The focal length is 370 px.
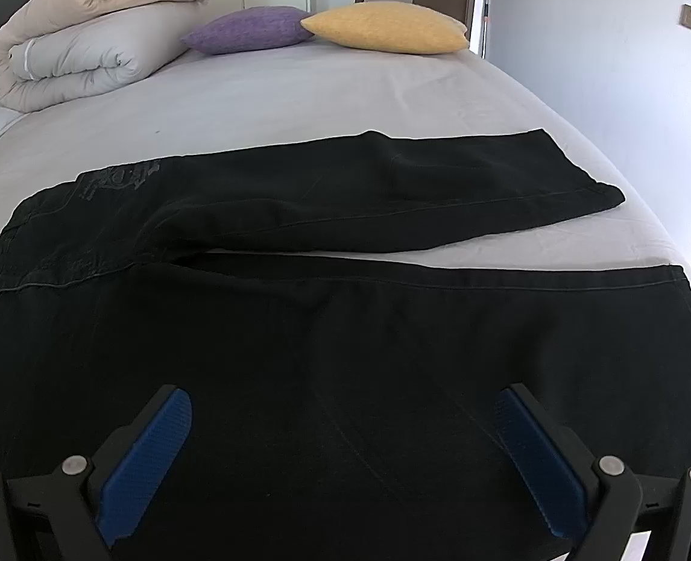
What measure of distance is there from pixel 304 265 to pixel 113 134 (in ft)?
1.991

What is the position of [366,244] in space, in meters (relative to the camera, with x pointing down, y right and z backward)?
(-0.029, 0.017, -0.302)

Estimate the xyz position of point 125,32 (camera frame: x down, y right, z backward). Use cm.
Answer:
(-74.2, -65.8, -78.3)

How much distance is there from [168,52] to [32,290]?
104.2 centimetres

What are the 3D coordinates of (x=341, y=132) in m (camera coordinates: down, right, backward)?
(-0.223, -0.006, -0.530)

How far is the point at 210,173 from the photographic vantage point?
392mm

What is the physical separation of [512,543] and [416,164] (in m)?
0.365

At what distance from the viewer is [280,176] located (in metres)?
0.380

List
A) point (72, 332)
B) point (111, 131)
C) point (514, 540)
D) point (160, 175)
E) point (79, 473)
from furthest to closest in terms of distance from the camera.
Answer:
point (111, 131), point (160, 175), point (72, 332), point (514, 540), point (79, 473)

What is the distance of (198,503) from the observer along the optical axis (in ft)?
0.542

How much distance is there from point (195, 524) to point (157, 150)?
0.553 meters

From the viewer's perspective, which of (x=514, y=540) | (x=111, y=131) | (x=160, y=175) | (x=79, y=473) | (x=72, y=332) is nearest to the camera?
(x=79, y=473)

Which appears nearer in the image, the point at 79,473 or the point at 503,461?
the point at 79,473

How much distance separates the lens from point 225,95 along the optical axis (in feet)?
2.251

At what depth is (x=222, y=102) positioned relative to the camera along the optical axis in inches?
25.75

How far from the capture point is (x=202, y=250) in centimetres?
29.0

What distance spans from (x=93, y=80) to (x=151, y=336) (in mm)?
1107

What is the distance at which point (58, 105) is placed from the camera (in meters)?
0.850

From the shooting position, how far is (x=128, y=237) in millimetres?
314

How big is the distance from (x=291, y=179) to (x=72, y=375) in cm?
27.6

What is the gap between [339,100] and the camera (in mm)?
633

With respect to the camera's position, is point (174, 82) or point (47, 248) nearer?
point (47, 248)

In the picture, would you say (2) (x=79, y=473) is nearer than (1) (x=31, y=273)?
Yes
